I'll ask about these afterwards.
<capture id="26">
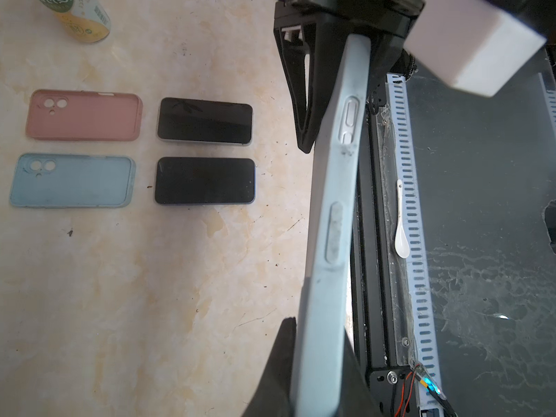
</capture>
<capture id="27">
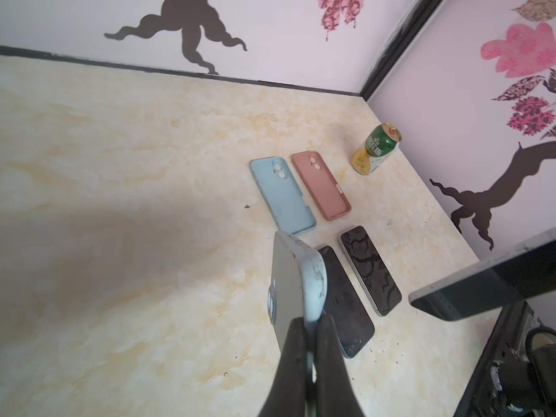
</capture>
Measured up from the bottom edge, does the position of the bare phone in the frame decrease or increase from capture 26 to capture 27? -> decrease
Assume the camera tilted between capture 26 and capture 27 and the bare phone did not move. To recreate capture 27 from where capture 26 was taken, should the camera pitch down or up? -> up
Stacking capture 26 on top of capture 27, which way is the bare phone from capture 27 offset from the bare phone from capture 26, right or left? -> right
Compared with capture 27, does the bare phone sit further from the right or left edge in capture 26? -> right
